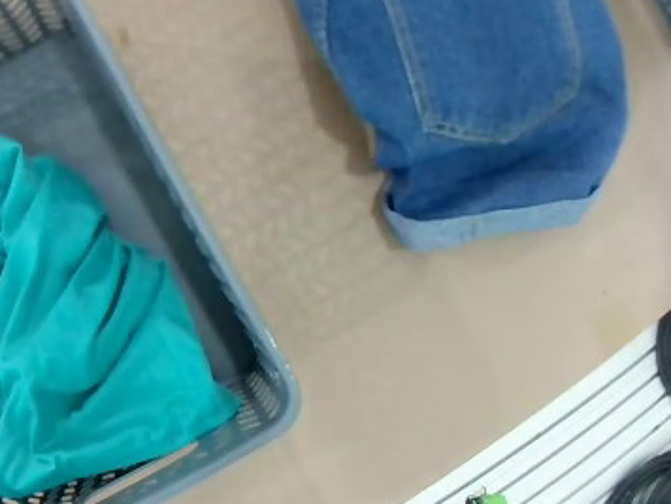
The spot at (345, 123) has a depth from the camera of 19 inches.
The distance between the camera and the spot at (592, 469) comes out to 28 inches.
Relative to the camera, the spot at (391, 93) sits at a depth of 16 inches.
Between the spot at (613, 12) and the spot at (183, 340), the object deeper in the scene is the spot at (613, 12).
